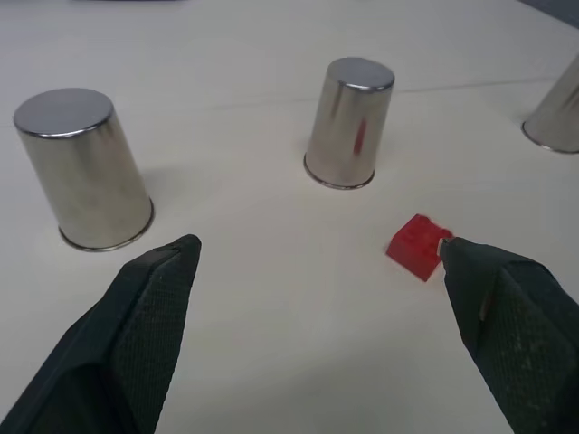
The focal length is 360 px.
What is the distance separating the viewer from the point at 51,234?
7.96 inches

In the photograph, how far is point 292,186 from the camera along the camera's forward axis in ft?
0.792

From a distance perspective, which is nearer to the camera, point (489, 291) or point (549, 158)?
point (489, 291)

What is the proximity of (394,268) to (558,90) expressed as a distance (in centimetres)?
25.4

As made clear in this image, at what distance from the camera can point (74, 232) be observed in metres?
0.191

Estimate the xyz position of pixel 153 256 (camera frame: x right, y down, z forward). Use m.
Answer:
(-0.031, 0.009, 0.081)

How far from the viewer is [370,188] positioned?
24.5 cm

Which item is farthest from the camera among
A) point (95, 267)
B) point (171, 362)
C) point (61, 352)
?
point (95, 267)

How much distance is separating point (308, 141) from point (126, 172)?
0.135 m

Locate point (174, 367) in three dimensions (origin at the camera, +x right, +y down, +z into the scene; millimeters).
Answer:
(-26, 34, 80)

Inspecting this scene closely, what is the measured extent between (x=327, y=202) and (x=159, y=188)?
109 millimetres

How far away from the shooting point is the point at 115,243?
0.201 m

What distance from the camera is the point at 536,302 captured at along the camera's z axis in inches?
2.48

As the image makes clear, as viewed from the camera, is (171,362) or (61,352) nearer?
(61,352)

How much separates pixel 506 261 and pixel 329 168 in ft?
0.588

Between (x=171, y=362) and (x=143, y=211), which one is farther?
(x=143, y=211)

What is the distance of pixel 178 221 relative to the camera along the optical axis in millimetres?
216

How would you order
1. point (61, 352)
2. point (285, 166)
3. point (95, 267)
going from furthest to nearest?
point (285, 166), point (95, 267), point (61, 352)

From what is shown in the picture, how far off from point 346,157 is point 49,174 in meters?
0.170

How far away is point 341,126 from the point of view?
23.3 cm

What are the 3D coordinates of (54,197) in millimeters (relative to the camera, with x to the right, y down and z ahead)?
(-116, -10, 175)

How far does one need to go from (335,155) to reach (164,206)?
11.6cm

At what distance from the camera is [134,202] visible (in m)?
0.199
